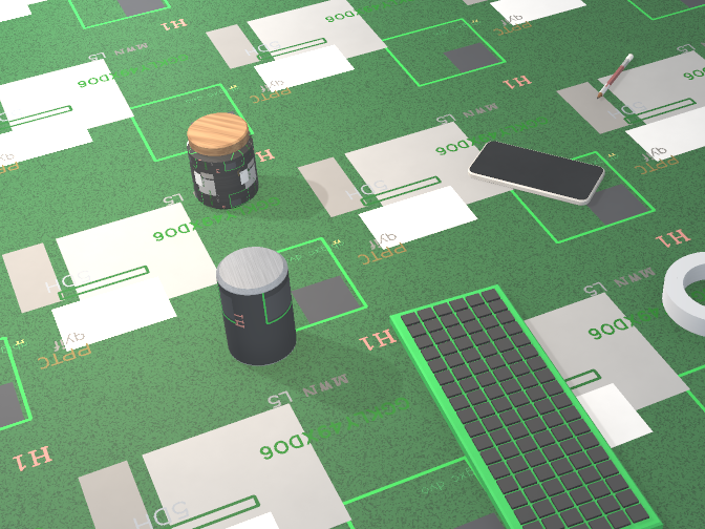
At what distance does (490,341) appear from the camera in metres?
1.342

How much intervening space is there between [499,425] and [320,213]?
0.413 m

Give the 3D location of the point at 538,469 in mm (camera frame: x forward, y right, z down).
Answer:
(1203, 177, 195)

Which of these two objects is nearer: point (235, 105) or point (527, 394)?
point (527, 394)

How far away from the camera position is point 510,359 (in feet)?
4.317

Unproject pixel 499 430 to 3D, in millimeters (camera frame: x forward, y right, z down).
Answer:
(1243, 144, 163)

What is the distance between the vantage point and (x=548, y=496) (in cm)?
118.2

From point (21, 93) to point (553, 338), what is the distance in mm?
861

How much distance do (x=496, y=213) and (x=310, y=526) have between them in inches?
19.73

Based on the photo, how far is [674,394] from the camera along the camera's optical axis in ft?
4.227

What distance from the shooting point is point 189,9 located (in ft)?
6.366

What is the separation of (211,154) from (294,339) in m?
0.275

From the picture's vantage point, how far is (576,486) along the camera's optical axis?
1.186 metres

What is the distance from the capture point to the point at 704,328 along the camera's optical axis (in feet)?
4.398

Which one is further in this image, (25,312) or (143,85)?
(143,85)

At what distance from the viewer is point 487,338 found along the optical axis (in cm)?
134.1

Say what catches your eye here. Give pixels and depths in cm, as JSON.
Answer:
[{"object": "jar", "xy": [222, 161], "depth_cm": 150.9}, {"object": "can", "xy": [256, 305], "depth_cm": 129.3}, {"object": "phone", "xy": [536, 172], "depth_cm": 156.9}, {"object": "pencil", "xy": [615, 76], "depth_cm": 172.5}]

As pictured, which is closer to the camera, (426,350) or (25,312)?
(426,350)
